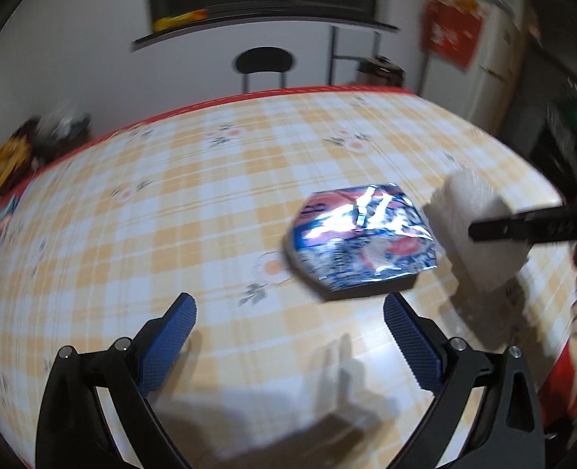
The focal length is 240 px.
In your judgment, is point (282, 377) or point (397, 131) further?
point (397, 131)

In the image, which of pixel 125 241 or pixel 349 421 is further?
pixel 125 241

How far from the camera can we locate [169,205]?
0.23 meters

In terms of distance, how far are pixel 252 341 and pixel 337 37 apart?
1.52 m

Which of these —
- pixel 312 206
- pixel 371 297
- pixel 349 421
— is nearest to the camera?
pixel 349 421

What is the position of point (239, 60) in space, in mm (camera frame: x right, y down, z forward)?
(-197, -693, 736)

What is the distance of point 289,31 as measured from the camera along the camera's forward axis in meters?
0.90

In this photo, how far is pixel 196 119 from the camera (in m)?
0.36

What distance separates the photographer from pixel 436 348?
64mm

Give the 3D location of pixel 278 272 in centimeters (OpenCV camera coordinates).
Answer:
(-0.8, 3.0, 18.7)

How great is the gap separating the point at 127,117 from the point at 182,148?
1.00 m

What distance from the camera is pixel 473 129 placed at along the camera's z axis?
1.119 feet

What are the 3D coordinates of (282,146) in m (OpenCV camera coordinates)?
(-0.008, -0.116, 0.295)

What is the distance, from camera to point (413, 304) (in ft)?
0.55

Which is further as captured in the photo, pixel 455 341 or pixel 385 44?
pixel 385 44

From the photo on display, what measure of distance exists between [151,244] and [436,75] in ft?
6.26

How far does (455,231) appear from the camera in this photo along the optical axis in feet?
0.60

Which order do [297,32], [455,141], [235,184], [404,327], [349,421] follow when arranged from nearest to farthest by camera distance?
[404,327], [349,421], [235,184], [455,141], [297,32]

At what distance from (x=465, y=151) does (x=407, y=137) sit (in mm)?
122

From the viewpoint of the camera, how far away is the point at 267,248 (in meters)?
0.20

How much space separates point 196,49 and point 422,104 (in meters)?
1.02

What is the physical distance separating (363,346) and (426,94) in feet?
6.30

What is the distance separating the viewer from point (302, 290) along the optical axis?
7.00 inches
